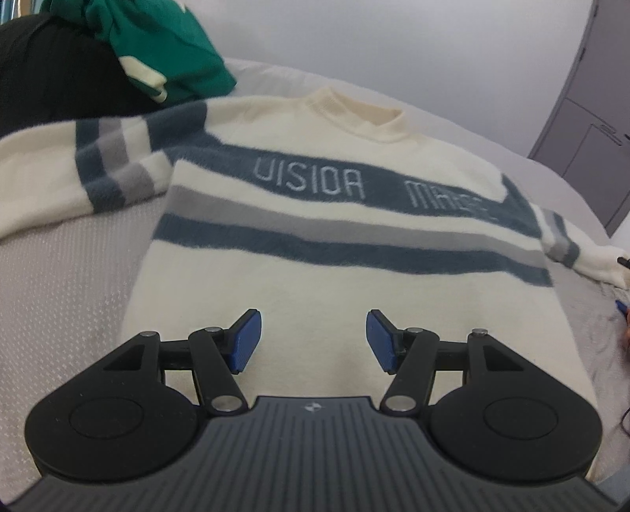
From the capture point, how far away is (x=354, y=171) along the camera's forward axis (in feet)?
1.201

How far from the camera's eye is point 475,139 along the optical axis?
0.690 m

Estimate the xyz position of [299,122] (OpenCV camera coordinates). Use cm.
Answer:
(-3.1, -19.9, 42.7)

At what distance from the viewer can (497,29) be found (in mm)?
1054

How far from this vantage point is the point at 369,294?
248mm

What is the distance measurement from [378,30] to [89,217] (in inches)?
62.87

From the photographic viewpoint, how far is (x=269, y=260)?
0.244 m

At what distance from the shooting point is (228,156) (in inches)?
12.21

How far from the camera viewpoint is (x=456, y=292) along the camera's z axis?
0.860ft

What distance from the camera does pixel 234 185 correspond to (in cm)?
27.9

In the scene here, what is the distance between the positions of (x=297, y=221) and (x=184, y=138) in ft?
0.643

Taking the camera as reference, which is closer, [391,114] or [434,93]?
[391,114]

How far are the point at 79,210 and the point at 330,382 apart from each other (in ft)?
0.925

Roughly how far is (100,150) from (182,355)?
0.303 m

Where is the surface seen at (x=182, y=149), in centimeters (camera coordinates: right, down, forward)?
(-14.8, -11.0, 28.3)

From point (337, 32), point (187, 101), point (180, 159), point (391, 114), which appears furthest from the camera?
point (337, 32)

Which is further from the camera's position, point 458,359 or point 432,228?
point 432,228

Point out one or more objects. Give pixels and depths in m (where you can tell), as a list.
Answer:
- plain white wall (393, 47): 1.270 m
- sweater (334, 252): 0.267 m
- grey door (590, 130)
- grey bed (59, 283)
